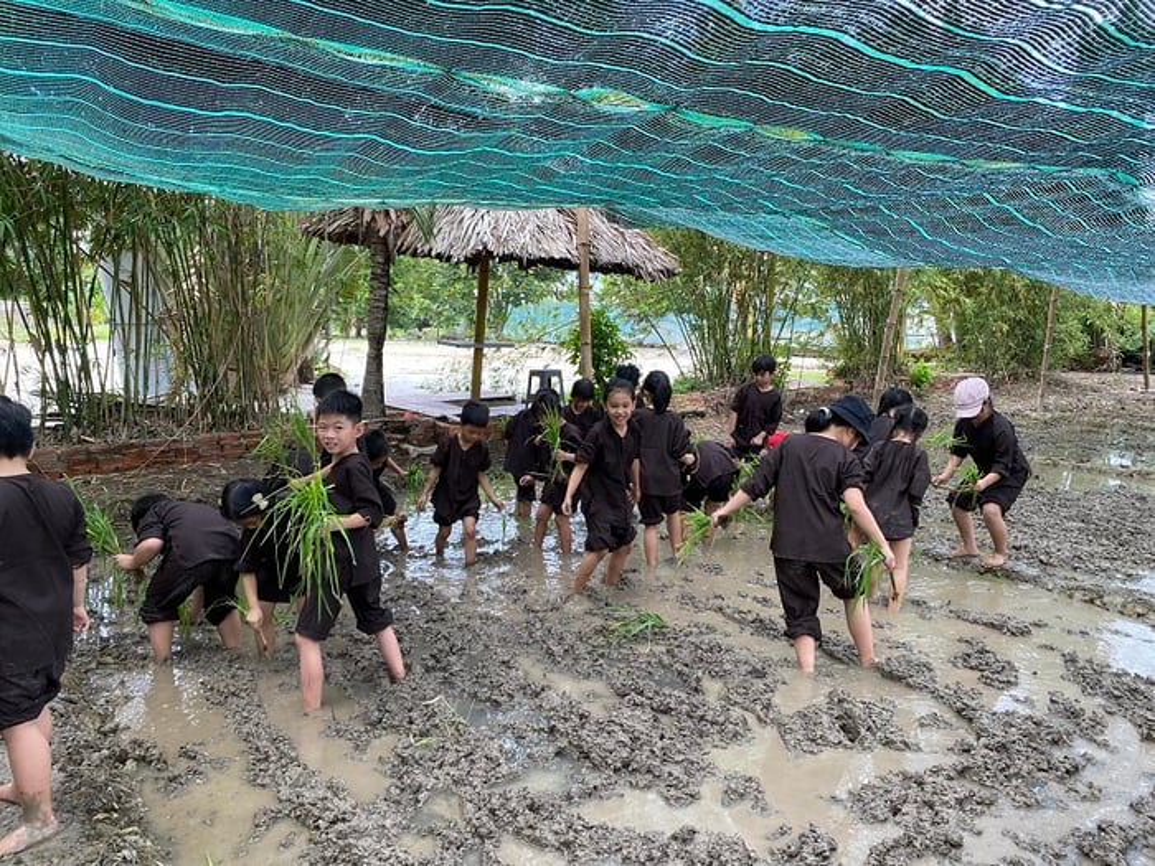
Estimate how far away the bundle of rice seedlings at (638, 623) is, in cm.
460.2
